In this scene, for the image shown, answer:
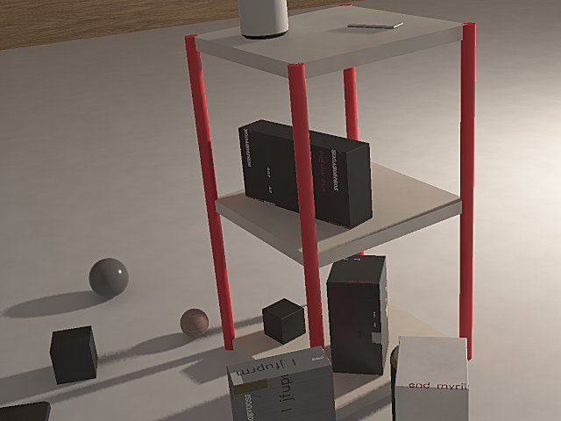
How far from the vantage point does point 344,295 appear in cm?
95.2

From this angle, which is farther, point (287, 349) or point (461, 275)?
point (287, 349)

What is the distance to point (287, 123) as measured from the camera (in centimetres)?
200.7

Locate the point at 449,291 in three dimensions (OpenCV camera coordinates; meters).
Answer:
(0.247, 0.119, 1.189)

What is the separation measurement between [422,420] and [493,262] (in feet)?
1.86

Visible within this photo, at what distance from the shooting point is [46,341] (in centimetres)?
115.4

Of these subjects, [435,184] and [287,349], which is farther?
[435,184]

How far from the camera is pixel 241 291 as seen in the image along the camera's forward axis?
4.072ft

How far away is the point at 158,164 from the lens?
71.15 inches

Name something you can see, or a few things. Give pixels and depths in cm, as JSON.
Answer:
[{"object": "ball", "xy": [194, 323], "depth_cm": 110.9}]

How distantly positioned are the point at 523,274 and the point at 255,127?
0.50 metres

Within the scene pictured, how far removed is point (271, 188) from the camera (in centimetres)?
96.9

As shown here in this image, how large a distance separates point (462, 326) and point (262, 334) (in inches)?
10.44

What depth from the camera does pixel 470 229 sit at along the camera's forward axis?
95.5cm

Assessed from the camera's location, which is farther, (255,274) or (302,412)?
(255,274)

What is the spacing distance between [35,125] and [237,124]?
1.850 feet

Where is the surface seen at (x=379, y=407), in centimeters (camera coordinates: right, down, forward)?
(11.6, 23.2, 95.6)

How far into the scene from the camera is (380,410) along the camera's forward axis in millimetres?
950
